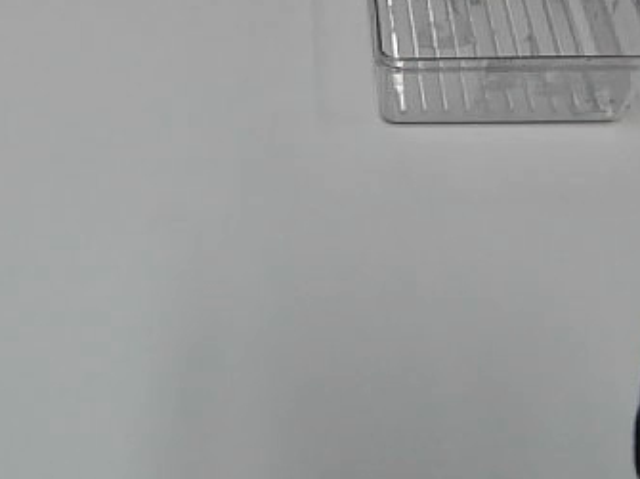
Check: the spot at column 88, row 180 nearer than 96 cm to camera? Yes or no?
Yes.

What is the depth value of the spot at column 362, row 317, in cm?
41.1 cm.

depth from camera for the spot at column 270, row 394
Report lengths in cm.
38.9 cm.

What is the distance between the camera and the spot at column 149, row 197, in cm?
44.3 cm.

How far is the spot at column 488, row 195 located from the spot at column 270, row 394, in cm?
14.5 cm.

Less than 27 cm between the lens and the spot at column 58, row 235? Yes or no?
No.

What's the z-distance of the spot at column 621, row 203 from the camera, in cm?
45.4 cm.

